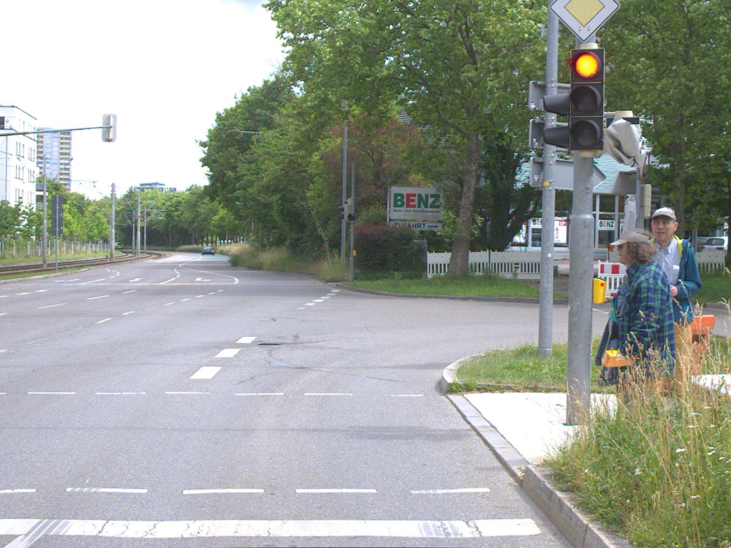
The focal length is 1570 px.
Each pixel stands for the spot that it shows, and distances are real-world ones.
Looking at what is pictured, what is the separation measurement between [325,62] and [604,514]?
1708 inches

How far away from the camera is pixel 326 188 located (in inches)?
2568

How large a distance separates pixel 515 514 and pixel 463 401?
6.48 m

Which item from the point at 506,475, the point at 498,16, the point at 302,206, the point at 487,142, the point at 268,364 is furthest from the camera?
the point at 302,206

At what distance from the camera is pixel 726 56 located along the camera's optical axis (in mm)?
42490

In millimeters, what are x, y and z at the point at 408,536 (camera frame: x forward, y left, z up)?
(8432, -233, -1404)

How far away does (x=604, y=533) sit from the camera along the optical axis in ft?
25.0

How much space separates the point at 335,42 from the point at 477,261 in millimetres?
8714

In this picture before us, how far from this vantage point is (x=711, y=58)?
151 feet

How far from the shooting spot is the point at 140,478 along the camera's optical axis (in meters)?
10.5

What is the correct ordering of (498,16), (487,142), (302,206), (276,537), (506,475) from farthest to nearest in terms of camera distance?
(302,206), (487,142), (498,16), (506,475), (276,537)

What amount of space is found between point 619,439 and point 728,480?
5.76 ft

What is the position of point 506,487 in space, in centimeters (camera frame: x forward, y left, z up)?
(1029, -93, -139)

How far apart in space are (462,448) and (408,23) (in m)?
38.0

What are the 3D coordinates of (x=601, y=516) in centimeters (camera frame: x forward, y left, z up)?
(802, -120, -123)

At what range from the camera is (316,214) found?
3122 inches

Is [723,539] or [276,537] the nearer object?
[723,539]

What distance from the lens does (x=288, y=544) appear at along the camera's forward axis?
820 cm

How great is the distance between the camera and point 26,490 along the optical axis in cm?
992

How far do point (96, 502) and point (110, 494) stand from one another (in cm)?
40

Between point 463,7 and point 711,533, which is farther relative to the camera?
point 463,7

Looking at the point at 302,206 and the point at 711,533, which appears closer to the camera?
the point at 711,533

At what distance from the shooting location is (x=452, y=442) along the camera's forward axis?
40.9 feet
